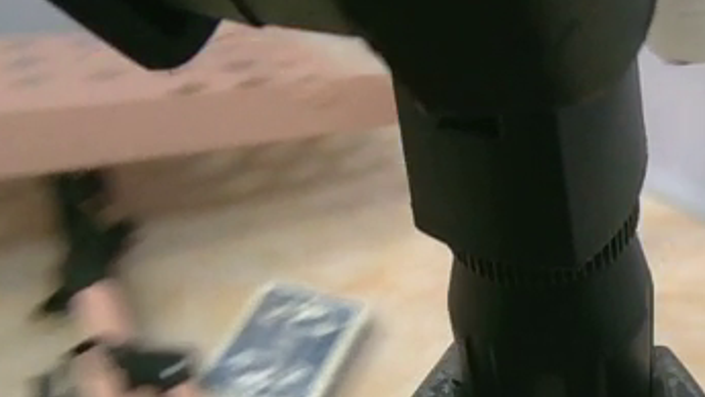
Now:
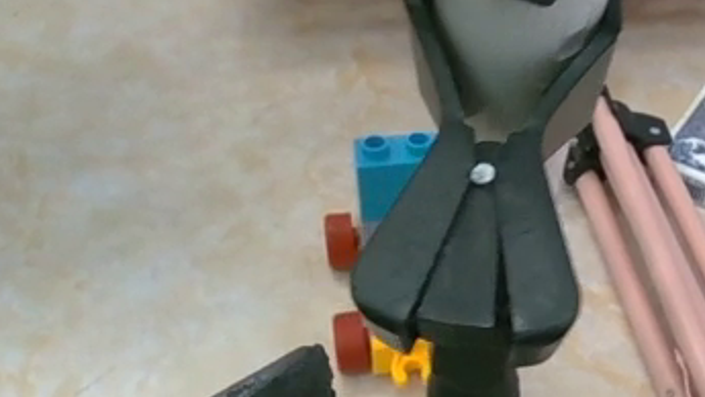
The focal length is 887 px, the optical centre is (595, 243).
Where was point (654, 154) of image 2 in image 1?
[174, 396]
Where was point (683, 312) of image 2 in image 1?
out of view
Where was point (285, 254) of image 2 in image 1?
out of view
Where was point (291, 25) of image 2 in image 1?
out of view
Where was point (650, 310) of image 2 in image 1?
out of view
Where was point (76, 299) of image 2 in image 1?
out of view
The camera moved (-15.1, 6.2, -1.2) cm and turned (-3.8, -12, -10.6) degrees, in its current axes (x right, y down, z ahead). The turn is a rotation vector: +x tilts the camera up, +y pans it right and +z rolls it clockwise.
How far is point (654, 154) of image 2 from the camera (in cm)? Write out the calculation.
In image 1: (174, 396)
Lens distortion: small
Corrected for the turn = (174, 396) rotated by (3.8, 12, 10.6) degrees = (371, 270)
Shift in x = 371 - 654 = -283 px
Pixels from centre = 371 - 595 = -224 px
Depth = (focal length × move right - pixels from centre × move ahead) / shift = (887 × (-15.1) - (-224) × (-1.2)) / (-283) = (-13393.7 - 268.8) / (-283) = -13662.5 / (-283) = 48.3 cm
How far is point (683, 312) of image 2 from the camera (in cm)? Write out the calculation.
In image 1: out of view, so can't triangulate
Depth by eye ≈ 37.9 cm
